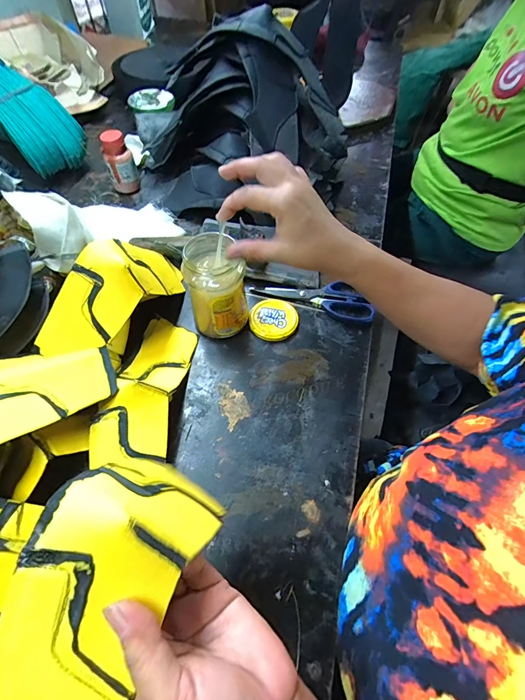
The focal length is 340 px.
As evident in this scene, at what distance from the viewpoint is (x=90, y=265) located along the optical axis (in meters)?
0.396

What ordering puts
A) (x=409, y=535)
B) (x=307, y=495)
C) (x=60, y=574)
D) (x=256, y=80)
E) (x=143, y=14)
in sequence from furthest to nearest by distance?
(x=143, y=14) > (x=256, y=80) > (x=307, y=495) > (x=409, y=535) > (x=60, y=574)

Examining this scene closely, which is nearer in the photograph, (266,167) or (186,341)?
(266,167)

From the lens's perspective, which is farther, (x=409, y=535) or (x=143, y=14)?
(x=143, y=14)

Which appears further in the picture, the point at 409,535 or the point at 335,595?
the point at 335,595

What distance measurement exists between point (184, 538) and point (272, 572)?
18.5 centimetres

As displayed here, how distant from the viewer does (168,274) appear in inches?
20.58

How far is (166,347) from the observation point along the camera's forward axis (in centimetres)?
47.6

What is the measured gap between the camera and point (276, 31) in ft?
1.652

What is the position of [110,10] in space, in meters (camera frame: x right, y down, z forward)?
(-0.467, -1.043, 1.047)

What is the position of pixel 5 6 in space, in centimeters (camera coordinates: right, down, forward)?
(-94.7, -126.4, 125.5)

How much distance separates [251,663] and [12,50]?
1.338m

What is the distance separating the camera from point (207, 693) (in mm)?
167

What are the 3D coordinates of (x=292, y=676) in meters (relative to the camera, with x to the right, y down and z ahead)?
(0.017, 0.187, 0.195)

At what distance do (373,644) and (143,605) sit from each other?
0.594 feet

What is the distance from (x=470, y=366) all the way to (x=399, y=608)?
0.871ft

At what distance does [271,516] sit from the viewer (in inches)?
14.49

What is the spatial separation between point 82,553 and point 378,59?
1417mm

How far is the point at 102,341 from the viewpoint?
1.403ft

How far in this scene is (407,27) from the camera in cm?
190.6

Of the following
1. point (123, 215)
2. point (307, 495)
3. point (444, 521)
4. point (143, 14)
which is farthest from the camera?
point (143, 14)

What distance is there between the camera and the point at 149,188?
2.122 feet

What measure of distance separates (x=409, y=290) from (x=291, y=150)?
14.04 inches
